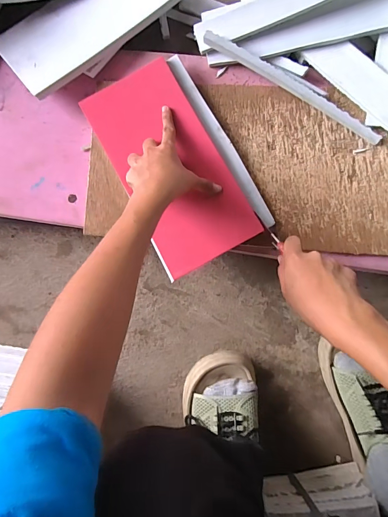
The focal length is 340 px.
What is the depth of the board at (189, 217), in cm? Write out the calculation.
Opposite edges: (122, 78), (219, 256)
Real size ≈ 26.9 cm
Size in pixels = sqrt((219 - 122)^2 + (256 - 78)^2) = 203 px
Depth = focal length * real size / size in pixels = 340 * 26.9 / 203 = 45.1 cm
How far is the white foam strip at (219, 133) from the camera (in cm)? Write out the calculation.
Opposite edges: (171, 57), (272, 227)
Real size ≈ 27.0 cm
Size in pixels = sqrt((272 - 171)^2 + (227 - 57)^2) = 198 px
Depth = focal length * real size / size in pixels = 340 * 27.0 / 198 = 46.4 cm
